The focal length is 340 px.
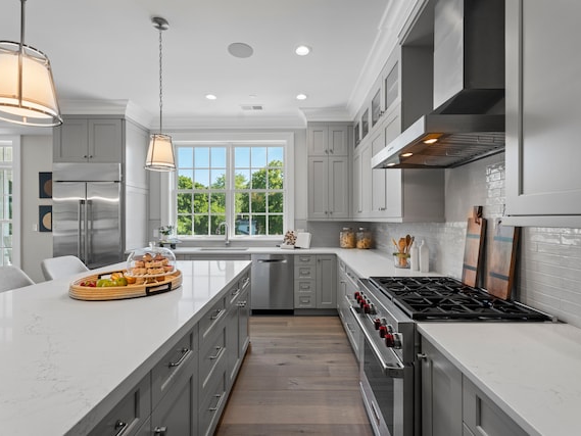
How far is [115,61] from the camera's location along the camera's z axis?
10.8ft

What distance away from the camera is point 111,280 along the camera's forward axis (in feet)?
6.00

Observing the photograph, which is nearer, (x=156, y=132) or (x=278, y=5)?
(x=278, y=5)

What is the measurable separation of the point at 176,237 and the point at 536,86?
473cm

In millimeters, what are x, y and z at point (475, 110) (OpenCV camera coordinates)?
(1016, -589, 1825)

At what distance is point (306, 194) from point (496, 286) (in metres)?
3.30

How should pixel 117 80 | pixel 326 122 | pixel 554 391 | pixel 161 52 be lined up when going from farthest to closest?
pixel 326 122 > pixel 117 80 > pixel 161 52 > pixel 554 391

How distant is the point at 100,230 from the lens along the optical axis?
4378mm

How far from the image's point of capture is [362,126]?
4035 millimetres

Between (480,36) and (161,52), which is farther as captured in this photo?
(161,52)

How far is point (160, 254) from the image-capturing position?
7.29 ft

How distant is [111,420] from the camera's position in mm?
854

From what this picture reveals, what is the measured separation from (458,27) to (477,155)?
73cm

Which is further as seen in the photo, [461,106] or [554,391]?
[461,106]

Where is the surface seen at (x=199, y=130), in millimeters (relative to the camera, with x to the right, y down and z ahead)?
(-1358, -1316, 5072)

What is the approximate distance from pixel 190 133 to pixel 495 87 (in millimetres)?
4348

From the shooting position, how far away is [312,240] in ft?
16.3

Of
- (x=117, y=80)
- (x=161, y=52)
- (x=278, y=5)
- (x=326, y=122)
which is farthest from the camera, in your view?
(x=326, y=122)

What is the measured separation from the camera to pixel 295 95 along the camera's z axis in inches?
161

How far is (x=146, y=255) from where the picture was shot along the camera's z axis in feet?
6.99

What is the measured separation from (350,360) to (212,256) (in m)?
2.31

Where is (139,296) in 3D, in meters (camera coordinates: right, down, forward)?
(-0.78, 0.41, 1.76)

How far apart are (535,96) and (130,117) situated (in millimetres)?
4641
